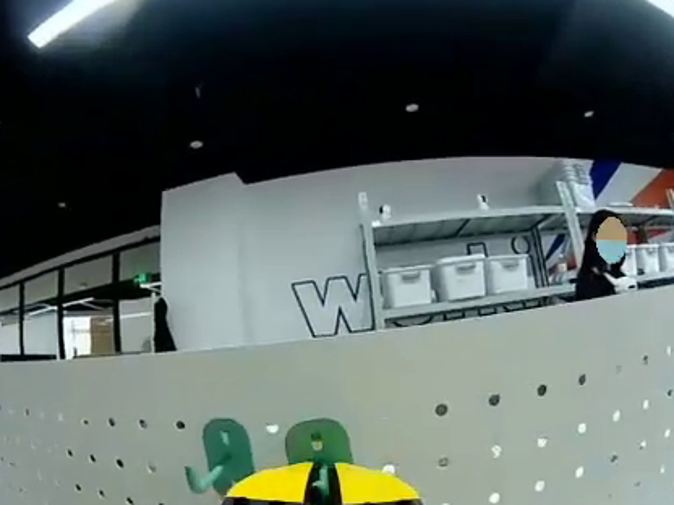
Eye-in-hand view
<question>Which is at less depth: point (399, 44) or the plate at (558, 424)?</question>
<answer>plate at (558, 424)</answer>
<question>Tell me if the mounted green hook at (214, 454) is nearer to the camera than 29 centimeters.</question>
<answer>yep</answer>
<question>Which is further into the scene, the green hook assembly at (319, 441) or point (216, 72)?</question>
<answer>point (216, 72)</answer>
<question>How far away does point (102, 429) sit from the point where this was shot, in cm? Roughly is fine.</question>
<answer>15</answer>
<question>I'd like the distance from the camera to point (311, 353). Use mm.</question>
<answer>146</answer>
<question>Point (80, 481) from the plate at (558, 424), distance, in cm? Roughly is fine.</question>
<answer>29</answer>
